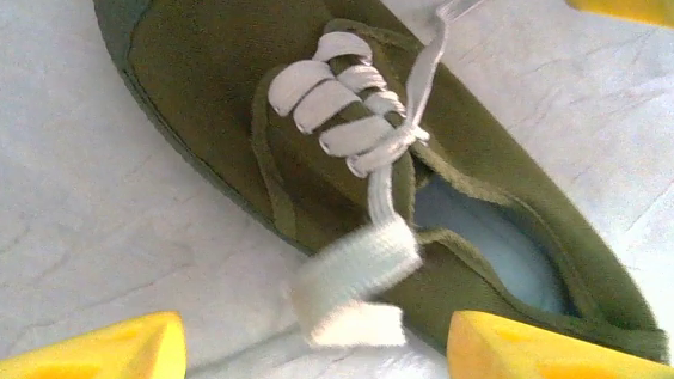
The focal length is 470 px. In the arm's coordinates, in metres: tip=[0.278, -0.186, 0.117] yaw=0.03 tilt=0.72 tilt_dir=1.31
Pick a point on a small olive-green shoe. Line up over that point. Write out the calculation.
Small olive-green shoe: pixel (268, 65)
Spot straight below the gripper: (254, 303)
Error right in the image ~ -0.003 m
Error up in the image ~ 0.081 m
Image right, in the arm's axes = (cos(yaw), sin(yaw)) = (cos(0.03), sin(0.03)) = (1.000, 0.030)
Image up, in the arm's axes = (-sin(yaw), cos(yaw)) = (-0.030, 1.000)
Move = error right * image right + error up * image up = -0.003 * (1.000, 0.030) + 0.081 * (-0.030, 1.000) = (-0.005, 0.081) m
Goal = tip + move = (0.278, -0.186) + (-0.005, 0.081) = (0.273, -0.105) m
Distance to move = sqrt((-0.005)**2 + 0.081**2) = 0.081 m
Already lined up (within 0.02 m)? 0.081 >= 0.02, so no
